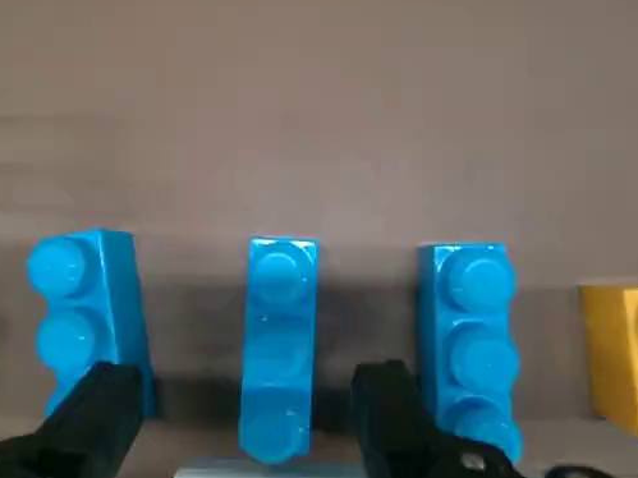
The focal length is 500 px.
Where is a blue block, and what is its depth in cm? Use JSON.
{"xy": [283, 265], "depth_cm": 21.1}
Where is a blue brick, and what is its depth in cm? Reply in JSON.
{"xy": [83, 271], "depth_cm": 21.2}
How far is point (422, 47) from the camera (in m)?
0.263
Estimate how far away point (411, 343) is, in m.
0.250
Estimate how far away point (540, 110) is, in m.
0.256
